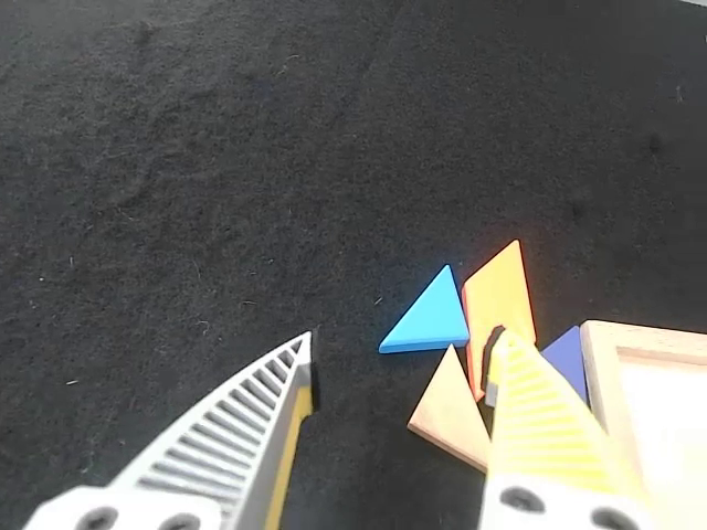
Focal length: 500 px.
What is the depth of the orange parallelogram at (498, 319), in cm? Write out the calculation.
True size ≈ 2.6 cm
Edges: (467, 322), (533, 317)
Size in pixels = sqrt((533 - 467)^2 + (322 - 317)^2) = 66 px
Distance = focal length * true size / size in pixels = 500 * 2.6 / 66 = 19.7 cm
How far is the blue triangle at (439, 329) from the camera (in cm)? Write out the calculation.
True size ≈ 2.3 cm
Edges: (411, 306), (460, 346)
Size in pixels = sqrt((460 - 411)^2 + (346 - 306)^2) = 63 px
Distance = focal length * true size / size in pixels = 500 * 2.3 / 63 = 18.3 cm
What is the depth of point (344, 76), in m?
0.272
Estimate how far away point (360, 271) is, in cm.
21.0
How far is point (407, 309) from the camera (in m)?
0.202
